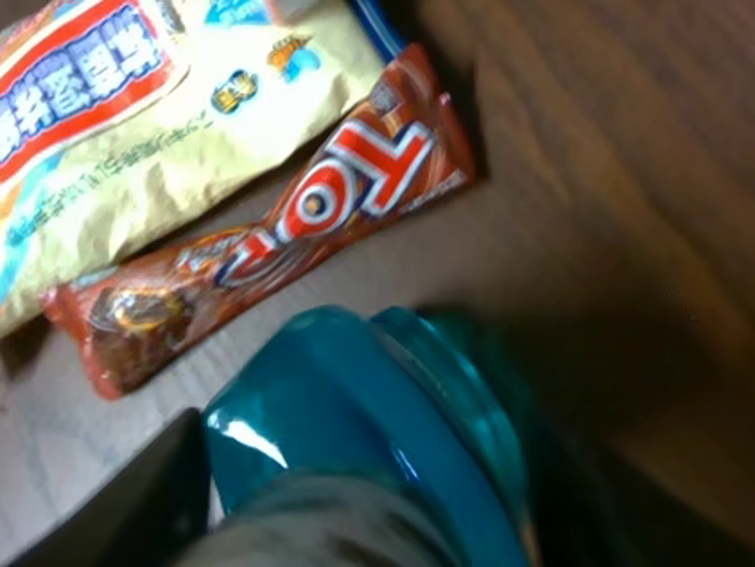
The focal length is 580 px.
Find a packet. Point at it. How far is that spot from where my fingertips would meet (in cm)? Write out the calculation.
Where the fingertips would meet: pixel (350, 455), depth ≈ 9.5 cm
Packet: pixel (138, 97), depth ≈ 21.5 cm
Ahead = object depth − fingertip depth = 21.5 − 9.5 = 12.0 cm
Right of the fingertips ≈ -7.9 cm
Down from the fingertips ≈ -8.8 cm
Distance = √(ahead² + right² + down²) = √(12.0² + (-7.9)² + (-8.8)²) = 16.8 cm
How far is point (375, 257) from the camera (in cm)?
21.7
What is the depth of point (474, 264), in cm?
20.8
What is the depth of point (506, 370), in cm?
20.1
